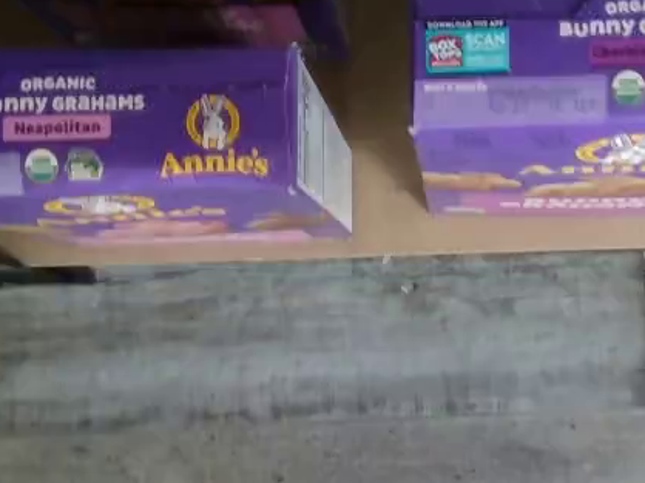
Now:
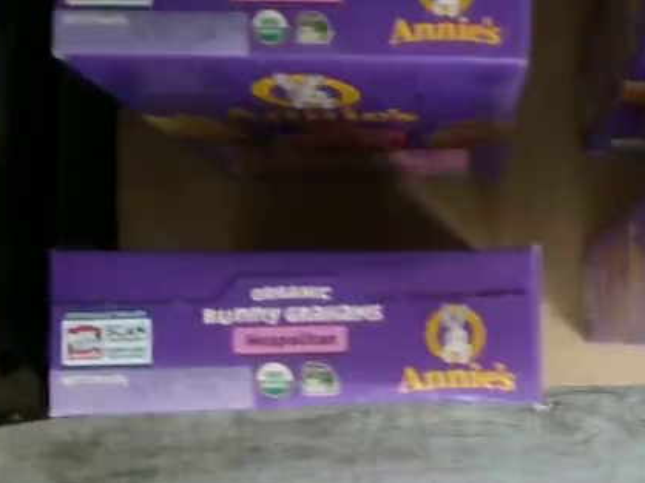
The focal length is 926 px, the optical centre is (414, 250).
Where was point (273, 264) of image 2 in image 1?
[42, 57]
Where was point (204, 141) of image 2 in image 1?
out of view
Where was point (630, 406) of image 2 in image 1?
[484, 287]
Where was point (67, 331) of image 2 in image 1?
out of view
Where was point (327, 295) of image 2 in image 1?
[92, 86]
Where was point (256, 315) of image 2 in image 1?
[25, 104]
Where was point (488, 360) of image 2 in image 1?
[243, 146]
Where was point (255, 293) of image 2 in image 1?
[24, 84]
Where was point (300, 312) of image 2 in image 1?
[65, 101]
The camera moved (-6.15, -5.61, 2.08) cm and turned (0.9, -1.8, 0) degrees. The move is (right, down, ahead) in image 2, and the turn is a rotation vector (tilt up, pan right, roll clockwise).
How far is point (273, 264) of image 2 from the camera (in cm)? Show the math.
In image 1: (42, 57)
Lens distortion: small
Corrected for the turn = (42, 57) rotated by (-0.9, 1.8, 0) degrees = (76, 74)
Parallax in x = 76 - 273 = -197 px
Pixels from centre = 76 - 414 = -338 px
Depth = (focal length * move right - pixels from centre * move ahead) / parallax = (926 * (-6.15) - (-338) * 2.08) / (-197) = (-5694.9 - (-703.04)) / (-197) = -4991.86 / (-197) = 25.3 cm
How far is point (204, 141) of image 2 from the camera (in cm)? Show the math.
In image 1: out of view, so can't triangulate
Depth by eye ≈ 37.5 cm
